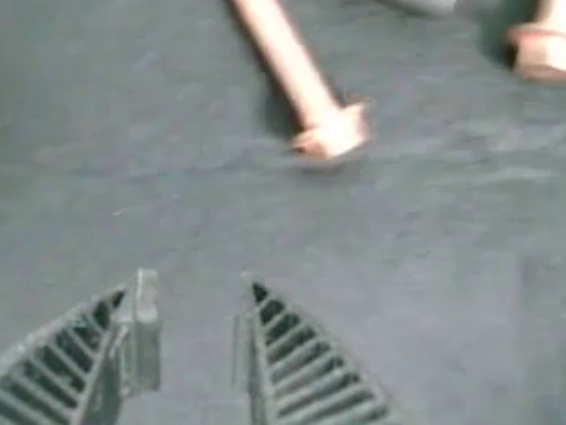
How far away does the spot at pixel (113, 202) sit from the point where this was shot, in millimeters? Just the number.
199
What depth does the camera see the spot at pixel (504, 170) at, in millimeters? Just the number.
203
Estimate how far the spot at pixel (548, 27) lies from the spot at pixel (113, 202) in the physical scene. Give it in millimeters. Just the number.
115
